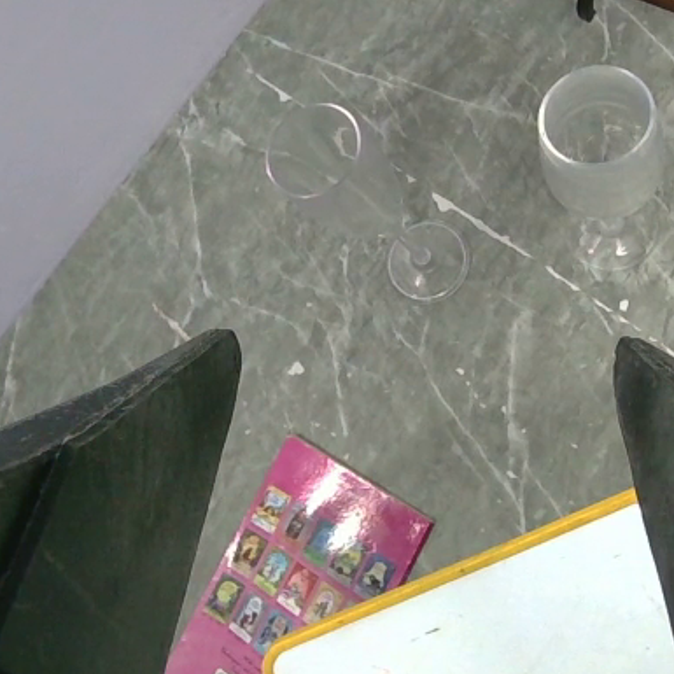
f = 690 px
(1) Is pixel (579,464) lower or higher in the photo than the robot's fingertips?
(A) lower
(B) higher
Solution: (A) lower
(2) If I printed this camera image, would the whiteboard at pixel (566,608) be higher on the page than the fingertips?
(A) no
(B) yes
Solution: (A) no
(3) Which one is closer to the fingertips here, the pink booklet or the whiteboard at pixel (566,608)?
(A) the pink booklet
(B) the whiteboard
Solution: (B) the whiteboard
